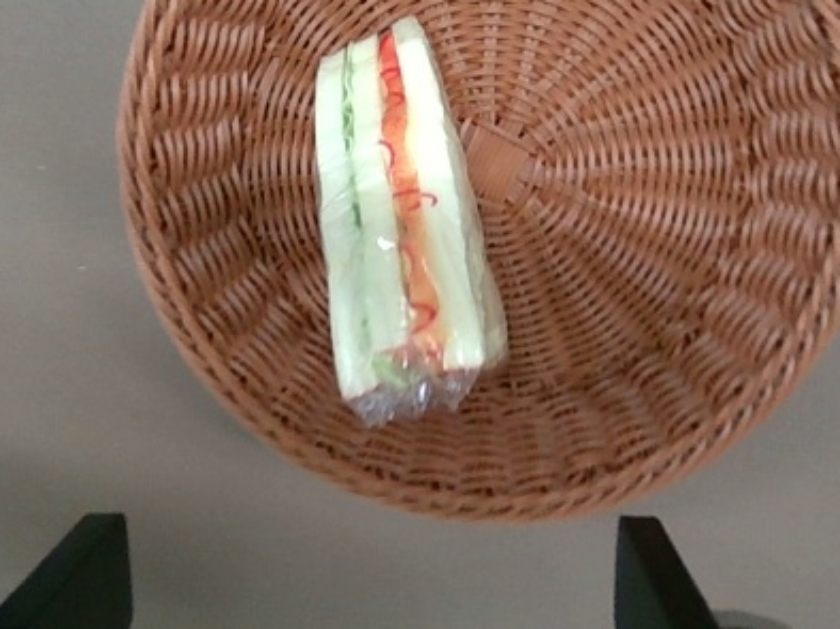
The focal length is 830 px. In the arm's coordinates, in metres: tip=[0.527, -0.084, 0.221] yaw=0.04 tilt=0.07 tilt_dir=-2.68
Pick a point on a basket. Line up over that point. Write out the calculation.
Basket: at (640, 11)
Spot straight below the gripper: (421, 366)
Error right in the picture ~ 0.083 m
Error up in the picture ~ 0.117 m
Picture right, in the arm's axes = (cos(yaw), sin(yaw)) = (cos(0.04), sin(0.04)) = (0.999, 0.040)
Picture up, in the arm's axes = (-sin(yaw), cos(yaw)) = (-0.040, 0.999)
Move = error right * picture right + error up * picture up = 0.083 * (0.999, 0.040) + 0.117 * (-0.040, 0.999) = (0.078, 0.120) m
New position = tip + move = (0.527, -0.084) + (0.078, 0.120) = (0.605, 0.036) m
Distance to move = sqrt(0.078**2 + 0.120**2) = 0.143 m
Already lined up (within 0.02 m)? 0.143 >= 0.02, so no
